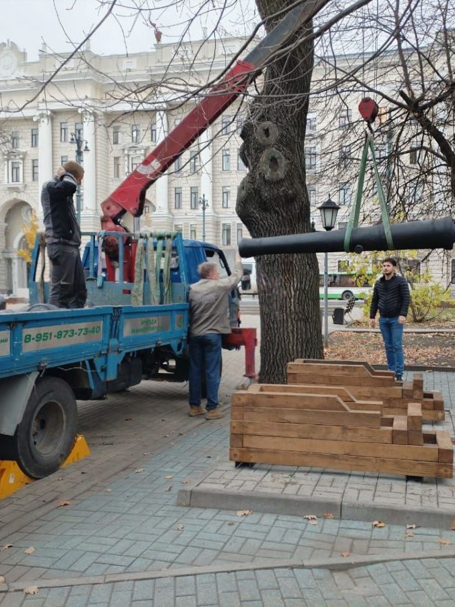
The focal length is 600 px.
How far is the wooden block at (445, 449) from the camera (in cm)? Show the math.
Endpoints: (444, 431), (446, 463)
Physical span ≈ 25.1 cm
Span in pixels = √((446 − 444)² + (463 − 431)²) = 32 px
Distance from the camera = focal length × physical span / span in pixels = 600 × 25.1 / 32 = 470.6 cm
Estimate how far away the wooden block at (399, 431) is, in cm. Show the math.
Endpoints: (399, 415), (399, 444)
Physical span ≈ 22.5 cm
Span in pixels = 444 − 415 = 29 px
Distance from the camera = focal length × physical span / span in pixels = 600 × 22.5 / 29 = 465.5 cm
